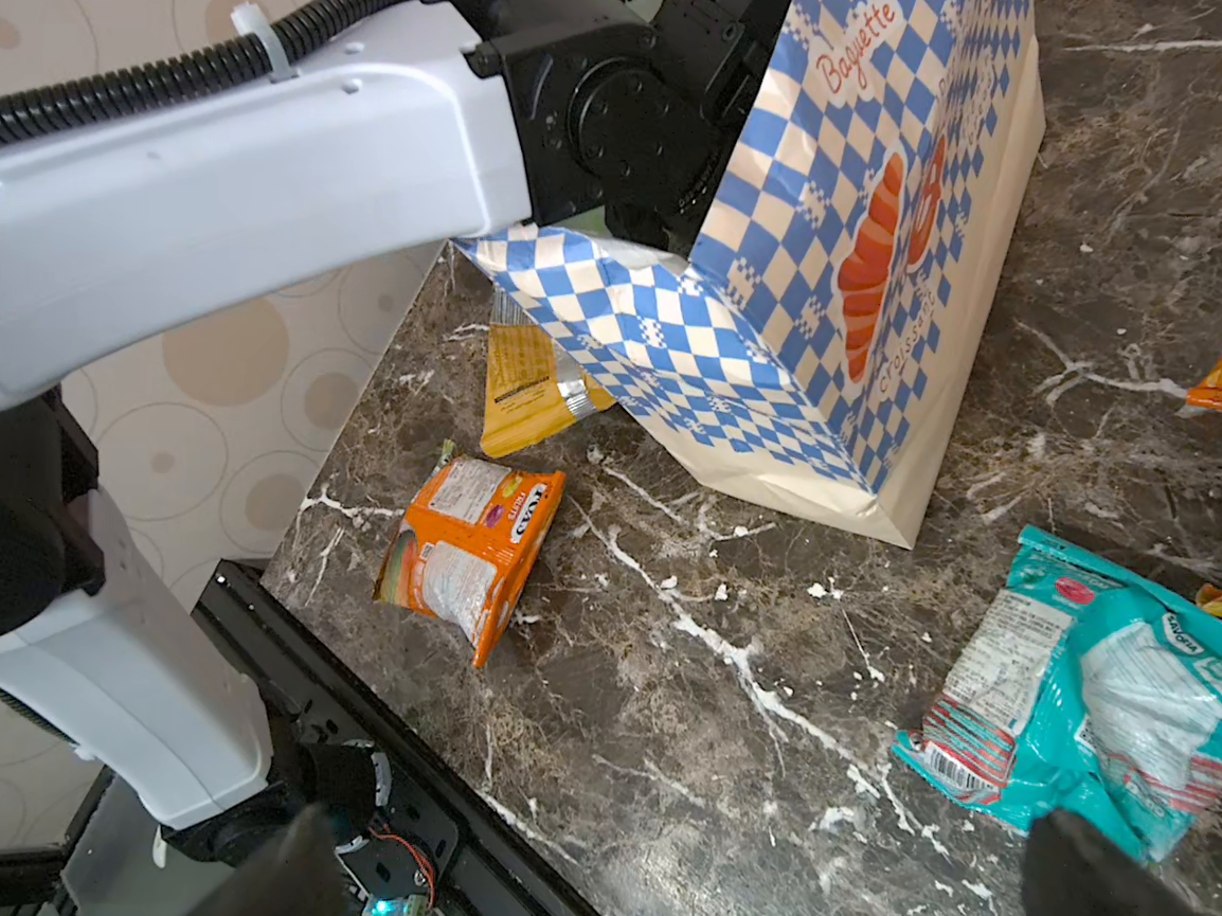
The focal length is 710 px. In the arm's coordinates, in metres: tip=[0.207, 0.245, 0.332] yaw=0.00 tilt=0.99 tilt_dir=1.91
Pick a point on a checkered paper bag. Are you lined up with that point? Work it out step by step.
Checkered paper bag: at (789, 352)
Spot straight below the gripper: (974, 826)
Offset right in the picture ≈ -0.010 m
Offset up in the picture ≈ 0.131 m
Picture right, in the arm's axes = (cos(yaw), sin(yaw)) = (cos(0.00), sin(0.00)) = (1.000, 0.000)
Picture up, in the arm's axes = (-sin(yaw), cos(yaw)) = (0.000, 1.000)
Move = offset right · picture right + offset up · picture up = -0.010 · (1.000, 0.000) + 0.131 · (0.000, 1.000) = (-0.010, 0.131) m
Target = tip + move = (0.207, 0.245) + (-0.010, 0.131) = (0.197, 0.376) m
Length of the move = √((-0.010)² + 0.131²) = 0.131 m
Lined up (within 0.02 m)? 0.131 ≥ 0.02, so no
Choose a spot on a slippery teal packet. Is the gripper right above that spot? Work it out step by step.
Slippery teal packet: at (1107, 696)
Spot straight below the gripper: (974, 826)
Offset right in the picture ≈ 0.069 m
Offset up in the picture ≈ 0.050 m
Picture right, in the arm's axes = (cos(yaw), sin(yaw)) = (cos(0.00), sin(0.00)) = (1.000, 0.000)
Picture up, in the arm's axes = (-sin(yaw), cos(yaw)) = (0.000, 1.000)
Move = offset right · picture right + offset up · picture up = 0.069 · (1.000, 0.000) + 0.050 · (0.000, 1.000) = (0.069, 0.050) m
Target = tip + move = (0.207, 0.245) + (0.069, 0.050) = (0.276, 0.295) m
Length of the move = √(0.069² + 0.050²) = 0.085 m
Lined up (within 0.02 m)? 0.085 ≥ 0.02, so no
